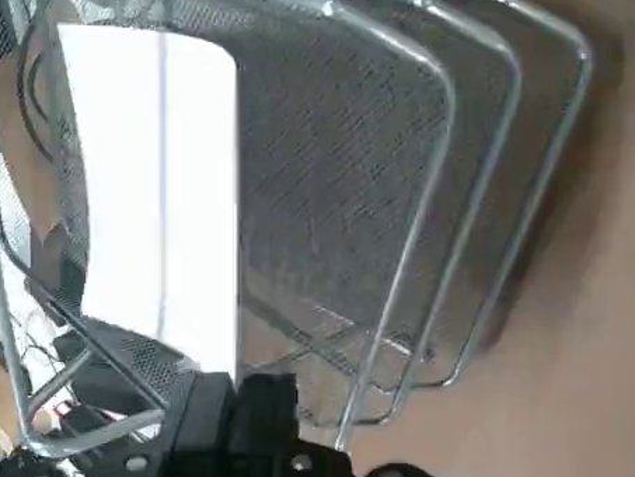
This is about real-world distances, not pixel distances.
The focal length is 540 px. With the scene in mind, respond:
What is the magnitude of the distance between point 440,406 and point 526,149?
239 mm

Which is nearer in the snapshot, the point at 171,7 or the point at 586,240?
the point at 171,7

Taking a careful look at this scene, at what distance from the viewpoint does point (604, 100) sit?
0.31 metres

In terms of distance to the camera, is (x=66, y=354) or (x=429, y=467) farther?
(x=66, y=354)

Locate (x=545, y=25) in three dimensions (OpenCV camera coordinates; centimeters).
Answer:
(10.6, -9.9, 26.0)

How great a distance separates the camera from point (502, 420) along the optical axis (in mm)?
428

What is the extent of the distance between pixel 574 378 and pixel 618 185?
0.14 m

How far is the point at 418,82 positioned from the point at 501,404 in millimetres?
309

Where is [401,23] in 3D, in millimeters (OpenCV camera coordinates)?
(34, -88, 223)

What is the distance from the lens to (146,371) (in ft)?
1.20

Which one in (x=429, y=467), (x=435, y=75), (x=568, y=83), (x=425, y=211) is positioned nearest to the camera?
(x=435, y=75)

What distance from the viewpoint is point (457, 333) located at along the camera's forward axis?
1.358 ft

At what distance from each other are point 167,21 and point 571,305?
0.982 ft

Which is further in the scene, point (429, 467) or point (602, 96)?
point (429, 467)

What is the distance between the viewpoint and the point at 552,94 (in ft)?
0.95

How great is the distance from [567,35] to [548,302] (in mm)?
180

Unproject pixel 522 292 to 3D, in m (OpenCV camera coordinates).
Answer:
(0.138, 0.037, 0.381)

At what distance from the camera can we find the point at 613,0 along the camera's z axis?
0.958 feet

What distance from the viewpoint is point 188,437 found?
4.59 inches

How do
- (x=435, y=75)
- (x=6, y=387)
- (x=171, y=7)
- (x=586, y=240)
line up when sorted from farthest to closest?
1. (x=6, y=387)
2. (x=586, y=240)
3. (x=171, y=7)
4. (x=435, y=75)

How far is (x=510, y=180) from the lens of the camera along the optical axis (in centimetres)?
33.2

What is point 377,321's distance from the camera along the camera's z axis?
0.826 feet

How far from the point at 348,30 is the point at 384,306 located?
11.8 cm
